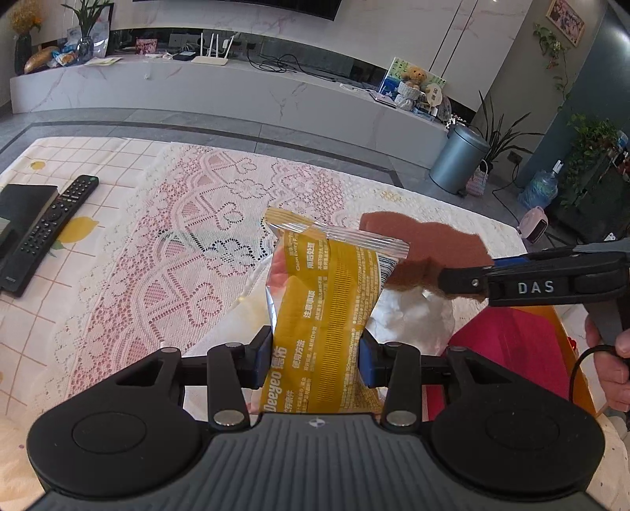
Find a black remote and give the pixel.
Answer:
(51, 224)

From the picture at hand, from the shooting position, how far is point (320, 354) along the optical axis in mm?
127

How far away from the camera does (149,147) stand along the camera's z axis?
43.0cm

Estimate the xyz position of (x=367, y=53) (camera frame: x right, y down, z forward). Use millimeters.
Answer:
(311, -1246, 1406)

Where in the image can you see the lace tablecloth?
[189,244]

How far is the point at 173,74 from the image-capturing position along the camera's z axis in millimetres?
1214

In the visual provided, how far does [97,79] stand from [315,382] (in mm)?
1976

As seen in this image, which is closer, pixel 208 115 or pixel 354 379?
pixel 354 379

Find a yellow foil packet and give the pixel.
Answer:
(327, 299)

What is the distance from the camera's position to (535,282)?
116 millimetres

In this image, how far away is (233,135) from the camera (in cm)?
135.0

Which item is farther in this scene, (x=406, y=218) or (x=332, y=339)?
(x=406, y=218)

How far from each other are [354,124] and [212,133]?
78.5 cm

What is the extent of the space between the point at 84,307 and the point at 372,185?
1.644 ft

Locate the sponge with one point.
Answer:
(429,244)

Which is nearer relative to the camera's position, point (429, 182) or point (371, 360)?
point (371, 360)

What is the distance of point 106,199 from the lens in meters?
0.329

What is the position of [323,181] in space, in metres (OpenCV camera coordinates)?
(0.015, -0.139, 0.493)

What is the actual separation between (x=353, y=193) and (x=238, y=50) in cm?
149.4

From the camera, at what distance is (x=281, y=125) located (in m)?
1.521

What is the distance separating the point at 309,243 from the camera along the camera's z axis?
5.78 inches
